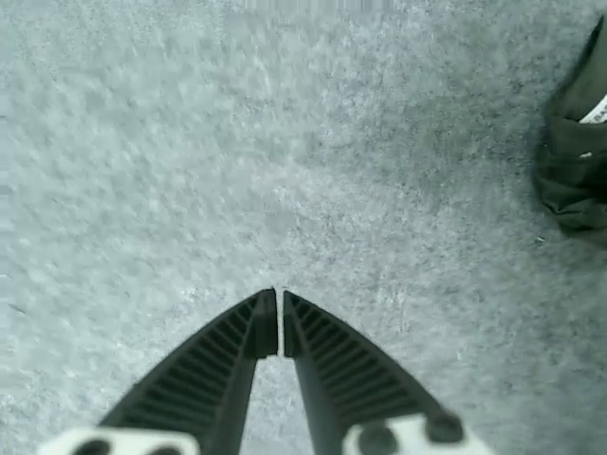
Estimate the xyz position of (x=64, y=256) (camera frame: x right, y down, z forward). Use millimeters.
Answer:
(-148, 17, 268)

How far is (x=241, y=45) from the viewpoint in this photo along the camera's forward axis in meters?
0.244

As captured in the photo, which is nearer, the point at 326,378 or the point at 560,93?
the point at 326,378

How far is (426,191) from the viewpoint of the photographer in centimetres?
24.1

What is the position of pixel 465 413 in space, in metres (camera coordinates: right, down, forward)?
(0.097, 0.110, 0.255)

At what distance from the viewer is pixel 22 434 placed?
0.935 feet

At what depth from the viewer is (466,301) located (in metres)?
0.248

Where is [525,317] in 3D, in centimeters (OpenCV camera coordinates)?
(12.8, 5.1, 24.6)

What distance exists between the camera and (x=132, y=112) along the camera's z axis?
25.4 cm

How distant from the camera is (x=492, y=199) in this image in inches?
9.43

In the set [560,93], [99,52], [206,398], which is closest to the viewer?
[206,398]

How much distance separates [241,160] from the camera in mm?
250

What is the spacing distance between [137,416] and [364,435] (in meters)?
0.042

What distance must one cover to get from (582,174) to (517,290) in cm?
7.1

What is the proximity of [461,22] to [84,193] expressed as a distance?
23.8cm

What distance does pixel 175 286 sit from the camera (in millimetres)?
264

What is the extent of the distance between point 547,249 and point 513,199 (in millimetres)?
34

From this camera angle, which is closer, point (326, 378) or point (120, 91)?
point (326, 378)

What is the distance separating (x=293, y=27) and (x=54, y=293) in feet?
0.716

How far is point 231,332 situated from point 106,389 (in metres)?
0.210

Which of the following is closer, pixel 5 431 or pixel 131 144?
pixel 131 144

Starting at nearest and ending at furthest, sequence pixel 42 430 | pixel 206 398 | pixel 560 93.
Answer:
pixel 206 398
pixel 560 93
pixel 42 430

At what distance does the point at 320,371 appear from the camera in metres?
0.097
